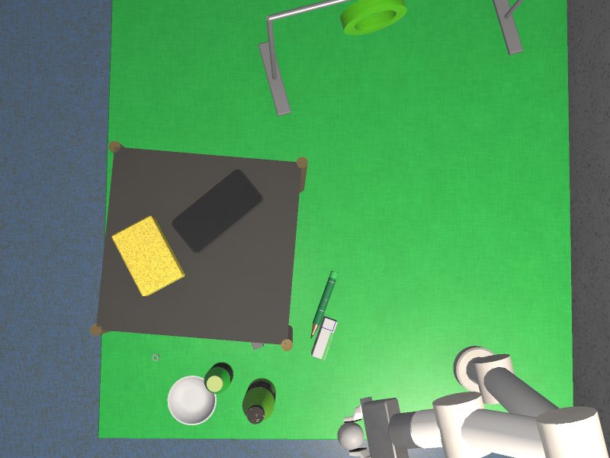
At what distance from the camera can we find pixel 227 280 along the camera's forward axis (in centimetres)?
110.7

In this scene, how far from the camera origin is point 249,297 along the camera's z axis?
1.11 meters

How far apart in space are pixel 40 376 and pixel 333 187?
1.32 meters

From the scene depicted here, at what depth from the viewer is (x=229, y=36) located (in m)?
1.46

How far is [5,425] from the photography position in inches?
86.42

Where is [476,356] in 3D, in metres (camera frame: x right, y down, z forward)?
(0.351, 0.260, 1.392)

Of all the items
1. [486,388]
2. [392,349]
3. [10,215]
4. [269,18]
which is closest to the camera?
[269,18]

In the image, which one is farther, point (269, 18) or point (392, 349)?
point (392, 349)

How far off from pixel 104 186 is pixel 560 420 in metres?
1.78

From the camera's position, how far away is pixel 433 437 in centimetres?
96.2

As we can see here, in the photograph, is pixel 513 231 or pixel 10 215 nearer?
pixel 513 231

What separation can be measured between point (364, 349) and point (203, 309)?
1.468 ft

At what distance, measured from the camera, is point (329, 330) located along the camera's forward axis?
135.8 centimetres

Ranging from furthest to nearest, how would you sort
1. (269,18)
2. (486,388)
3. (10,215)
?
(10,215) > (486,388) > (269,18)

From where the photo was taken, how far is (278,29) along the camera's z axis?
1.47m

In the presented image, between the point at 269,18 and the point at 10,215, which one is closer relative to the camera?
the point at 269,18

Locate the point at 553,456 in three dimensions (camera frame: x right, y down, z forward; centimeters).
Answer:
(28.8, 26.3, 79.1)

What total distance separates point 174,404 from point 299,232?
0.44m

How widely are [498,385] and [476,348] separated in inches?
10.30

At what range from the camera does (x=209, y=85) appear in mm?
1456

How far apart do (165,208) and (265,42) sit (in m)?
0.52

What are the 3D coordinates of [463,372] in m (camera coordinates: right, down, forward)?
(0.322, 0.291, 1.389)

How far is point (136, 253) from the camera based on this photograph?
1.07 meters
